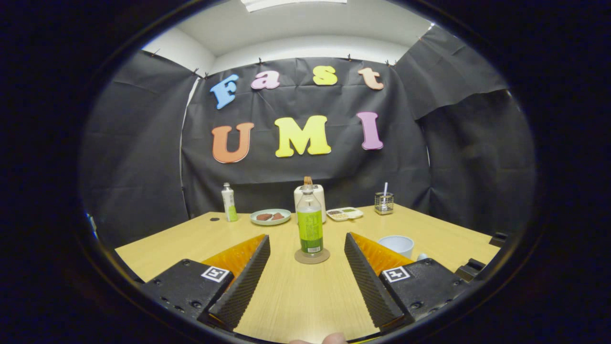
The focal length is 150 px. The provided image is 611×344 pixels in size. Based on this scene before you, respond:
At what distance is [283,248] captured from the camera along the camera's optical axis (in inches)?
15.52

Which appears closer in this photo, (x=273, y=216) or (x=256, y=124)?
(x=273, y=216)

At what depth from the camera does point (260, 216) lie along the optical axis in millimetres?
713

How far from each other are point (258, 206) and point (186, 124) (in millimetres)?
926

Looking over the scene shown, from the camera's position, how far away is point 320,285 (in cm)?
21.5

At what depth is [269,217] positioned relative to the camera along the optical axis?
0.724 m

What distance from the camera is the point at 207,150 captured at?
87.8 cm

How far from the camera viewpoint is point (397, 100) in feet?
2.960

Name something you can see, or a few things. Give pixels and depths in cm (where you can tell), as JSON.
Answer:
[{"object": "wooden table", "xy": [157, 249]}, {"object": "cup", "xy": [397, 245], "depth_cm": 23.0}, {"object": "bottle", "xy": [310, 225], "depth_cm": 34.6}, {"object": "ceiling panel", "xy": [293, 8]}, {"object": "round coaster", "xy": [311, 256], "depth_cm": 33.8}]

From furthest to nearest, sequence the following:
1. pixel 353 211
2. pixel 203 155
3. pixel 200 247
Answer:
pixel 203 155 > pixel 353 211 > pixel 200 247

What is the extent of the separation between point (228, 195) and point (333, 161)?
2.064 ft

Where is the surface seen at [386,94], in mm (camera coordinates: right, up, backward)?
(580, 694, -894)

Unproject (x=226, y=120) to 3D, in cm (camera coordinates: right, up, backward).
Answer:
(-59.6, 45.1, -91.4)

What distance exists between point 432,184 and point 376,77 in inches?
41.33

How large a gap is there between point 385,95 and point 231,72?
1.293 metres

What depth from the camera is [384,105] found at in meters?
0.899

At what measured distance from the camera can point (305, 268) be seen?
0.286m

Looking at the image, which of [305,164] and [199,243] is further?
[305,164]
